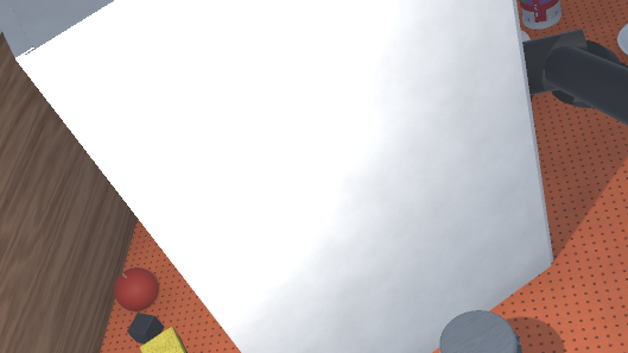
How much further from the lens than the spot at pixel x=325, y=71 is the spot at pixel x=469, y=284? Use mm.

Around 269mm.

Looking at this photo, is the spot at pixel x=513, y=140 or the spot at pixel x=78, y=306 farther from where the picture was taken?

The spot at pixel x=78, y=306.

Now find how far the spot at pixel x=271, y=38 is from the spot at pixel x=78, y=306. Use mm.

Around 671mm.

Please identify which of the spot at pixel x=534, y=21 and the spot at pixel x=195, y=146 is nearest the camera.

The spot at pixel x=195, y=146.

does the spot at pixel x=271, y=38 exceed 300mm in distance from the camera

Yes.

